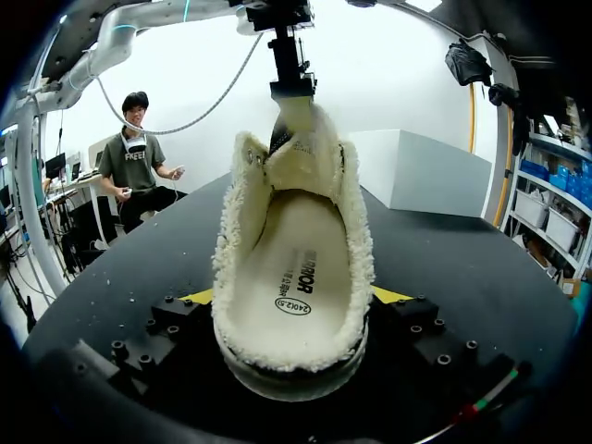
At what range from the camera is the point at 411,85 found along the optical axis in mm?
1135

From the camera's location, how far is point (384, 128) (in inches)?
51.59

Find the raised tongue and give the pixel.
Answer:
(295, 154)

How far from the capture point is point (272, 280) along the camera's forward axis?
0.100m

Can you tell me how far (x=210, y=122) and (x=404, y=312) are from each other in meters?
1.725

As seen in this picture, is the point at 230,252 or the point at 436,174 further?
the point at 436,174

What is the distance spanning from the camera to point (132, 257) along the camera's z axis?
144 mm

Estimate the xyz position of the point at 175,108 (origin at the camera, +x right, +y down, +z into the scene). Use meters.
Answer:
(-1.094, -1.007, 1.287)

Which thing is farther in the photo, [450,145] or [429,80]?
[429,80]

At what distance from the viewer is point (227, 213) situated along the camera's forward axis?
0.305 ft

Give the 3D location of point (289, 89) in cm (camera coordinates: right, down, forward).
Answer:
(-0.4, -8.5, 10.6)

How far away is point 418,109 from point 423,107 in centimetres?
6.0

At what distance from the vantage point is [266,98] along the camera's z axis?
1.288 metres

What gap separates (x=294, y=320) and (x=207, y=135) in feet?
5.562

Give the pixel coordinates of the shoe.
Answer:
(291, 277)

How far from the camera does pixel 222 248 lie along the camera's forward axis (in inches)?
3.22

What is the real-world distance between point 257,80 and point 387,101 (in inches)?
41.07

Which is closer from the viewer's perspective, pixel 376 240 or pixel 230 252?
pixel 230 252

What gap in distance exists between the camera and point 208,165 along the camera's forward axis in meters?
1.501
